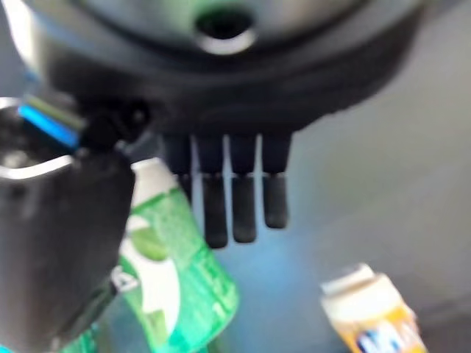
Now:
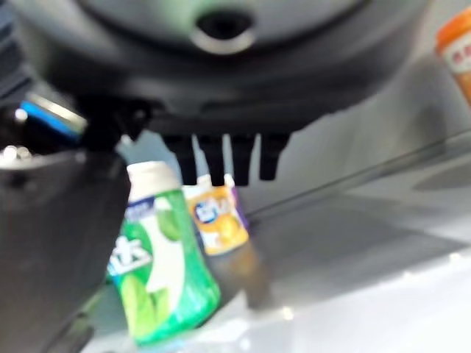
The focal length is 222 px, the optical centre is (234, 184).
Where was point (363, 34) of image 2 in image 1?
on the gripper
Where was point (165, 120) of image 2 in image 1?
on the gripper
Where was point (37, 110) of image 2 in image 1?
moved
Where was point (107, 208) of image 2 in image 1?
on the gripper
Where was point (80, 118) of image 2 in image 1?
moved
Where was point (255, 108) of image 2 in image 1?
on the gripper
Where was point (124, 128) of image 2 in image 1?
on the gripper
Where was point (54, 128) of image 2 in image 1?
moved
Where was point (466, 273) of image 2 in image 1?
out of view
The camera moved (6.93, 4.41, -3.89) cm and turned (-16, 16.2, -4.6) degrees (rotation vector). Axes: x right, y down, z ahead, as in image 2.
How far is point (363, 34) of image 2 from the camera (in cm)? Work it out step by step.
Same point in image 1: it moves with the camera, so can't triangulate
Estimated depth ≈ 4.4 cm
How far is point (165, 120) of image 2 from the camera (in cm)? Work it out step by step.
Same point in image 1: it moves with the camera, so can't triangulate
Estimated depth ≈ 7.3 cm
